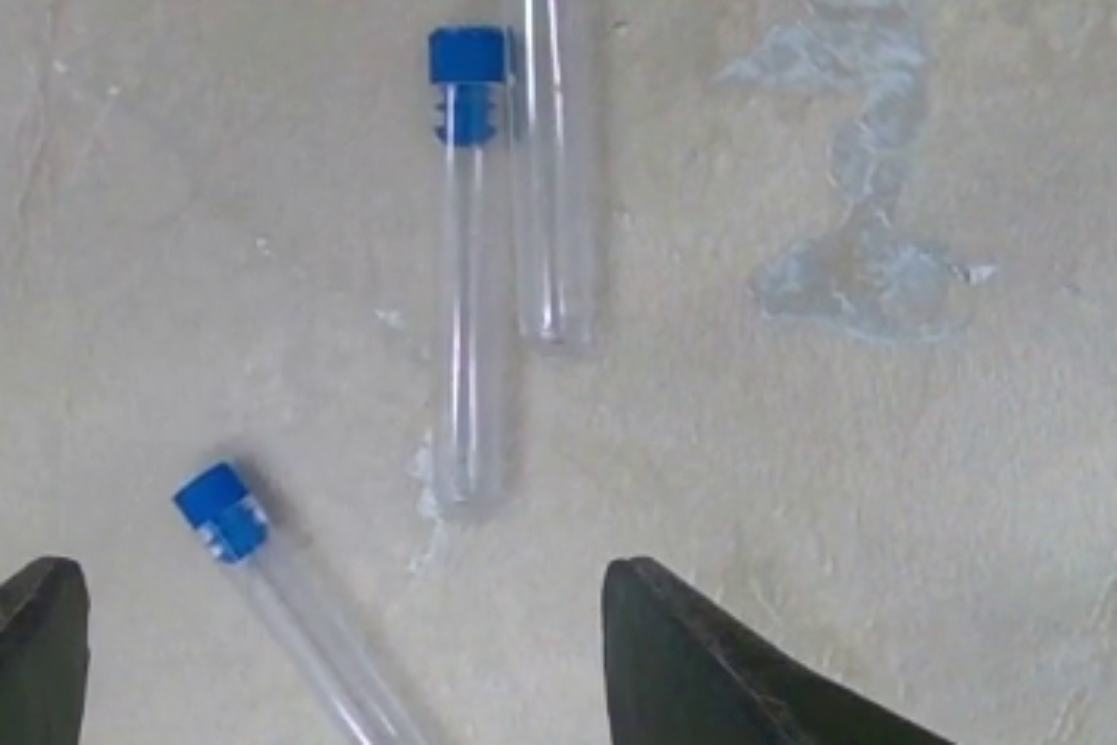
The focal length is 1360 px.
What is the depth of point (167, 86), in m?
0.25
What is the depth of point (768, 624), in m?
0.24
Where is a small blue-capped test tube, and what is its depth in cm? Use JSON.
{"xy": [464, 51], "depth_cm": 22.9}
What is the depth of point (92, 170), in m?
0.26
